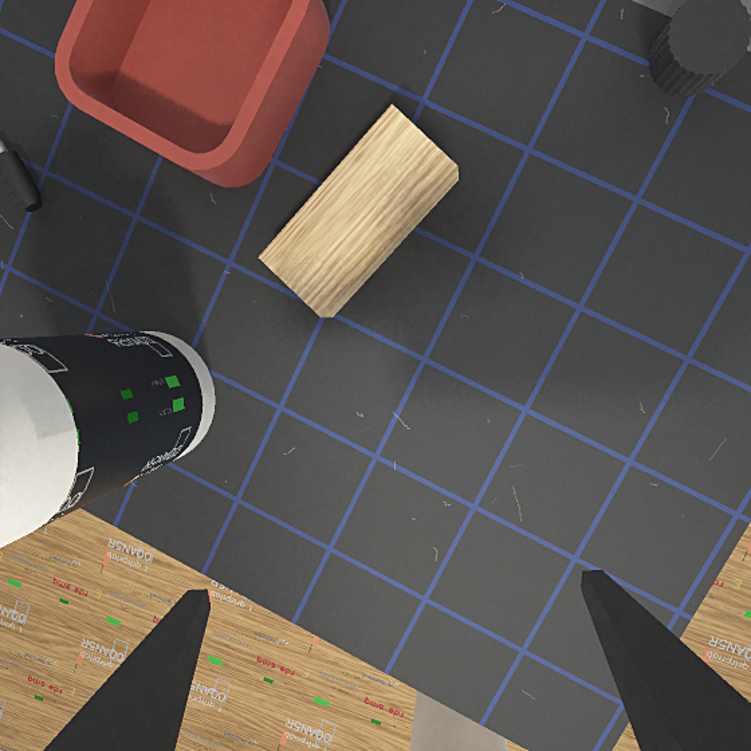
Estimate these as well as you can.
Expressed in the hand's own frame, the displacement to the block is 0.9 cm to the left, 7.1 cm up and 13.9 cm forward.
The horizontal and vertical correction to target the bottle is 9.6 cm to the left and 2.0 cm up.
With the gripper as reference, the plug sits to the left.
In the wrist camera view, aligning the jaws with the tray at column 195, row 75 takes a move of 8.5 cm to the left and 12.4 cm up.
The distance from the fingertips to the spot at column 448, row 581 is 14.5 cm.
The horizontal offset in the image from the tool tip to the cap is 11.9 cm to the right.
